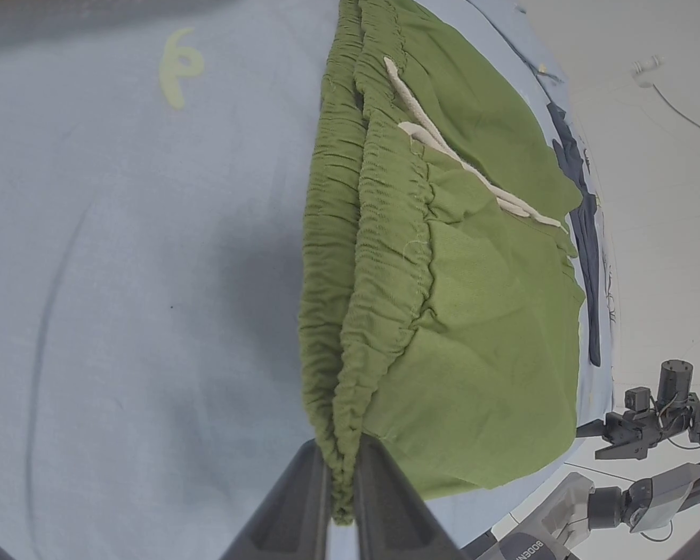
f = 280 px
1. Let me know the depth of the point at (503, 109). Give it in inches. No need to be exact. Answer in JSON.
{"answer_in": 8}
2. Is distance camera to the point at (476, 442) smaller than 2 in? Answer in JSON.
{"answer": false}
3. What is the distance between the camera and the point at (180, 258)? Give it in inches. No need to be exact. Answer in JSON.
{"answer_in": 4}
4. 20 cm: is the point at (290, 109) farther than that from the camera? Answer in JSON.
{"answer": false}
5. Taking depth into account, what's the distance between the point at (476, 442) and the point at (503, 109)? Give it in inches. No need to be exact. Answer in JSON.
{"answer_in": 10}
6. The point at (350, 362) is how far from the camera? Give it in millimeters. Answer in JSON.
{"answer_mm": 80}
